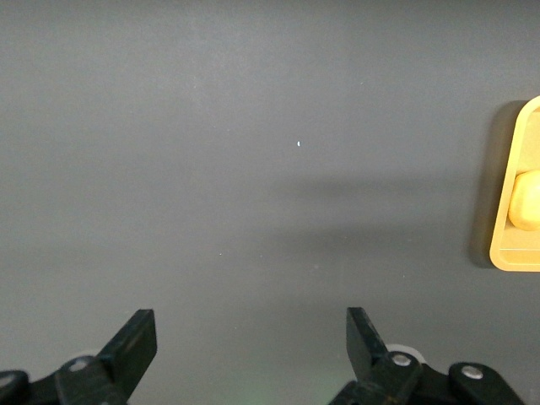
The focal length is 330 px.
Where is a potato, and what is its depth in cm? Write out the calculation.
Position in the image: (525, 201)
Endpoints: (523, 173), (523, 229)
Apparent size = 229 - 173 = 56 px
True size ≈ 8.3 cm
Distance = focal length × true size / apparent size = 330 × 8.3 / 56 = 48.9 cm
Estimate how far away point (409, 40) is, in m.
0.443
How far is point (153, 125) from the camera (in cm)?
48.2
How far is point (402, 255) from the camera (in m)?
0.525
